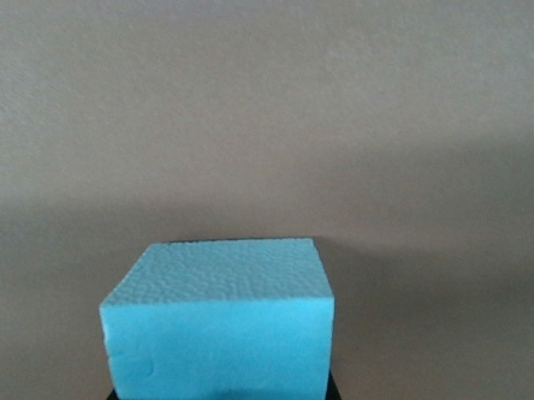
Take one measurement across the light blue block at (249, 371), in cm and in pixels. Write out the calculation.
Physical size ≈ 5.7 cm
Endpoints: (112, 375), (329, 369)
Size in pixels = √((329 − 112)² + (375 − 369)²) = 217 px
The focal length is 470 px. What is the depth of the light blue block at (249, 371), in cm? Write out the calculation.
Depth = focal length × physical size ÷ size in pixels = 470 × 5.7 ÷ 217 = 12.3 cm
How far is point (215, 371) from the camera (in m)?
0.123
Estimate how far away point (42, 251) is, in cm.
17.3
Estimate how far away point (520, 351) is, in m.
0.187
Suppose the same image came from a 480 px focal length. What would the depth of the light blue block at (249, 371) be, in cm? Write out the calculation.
Depth = focal length × physical size ÷ size in pixels = 480 × 5.7 ÷ 217 = 12.6 cm
